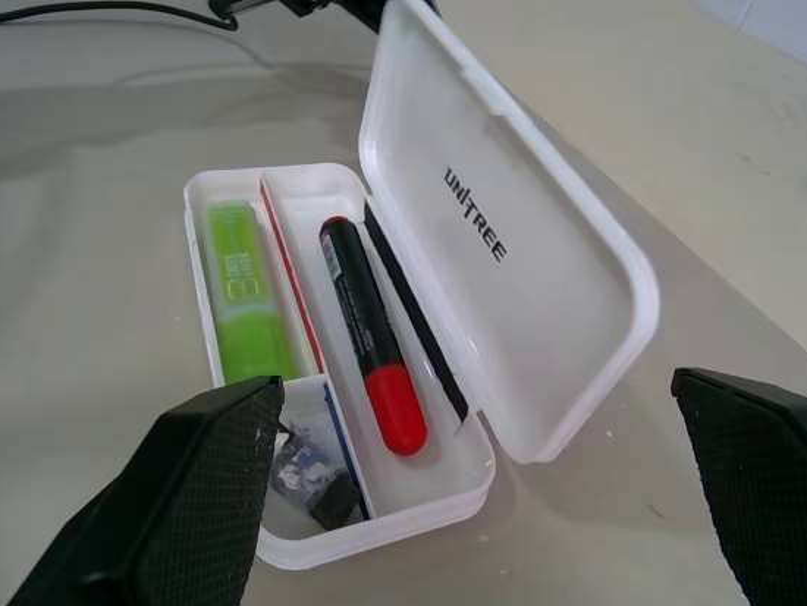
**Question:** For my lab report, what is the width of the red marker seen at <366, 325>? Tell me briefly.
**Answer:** The real-world width of the red marker seen at <366, 325> is close to 0.017 m.

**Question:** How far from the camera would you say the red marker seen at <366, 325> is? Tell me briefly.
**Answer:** From the viewpoint of this photo, the red marker seen at <366, 325> is 0.247 m away.

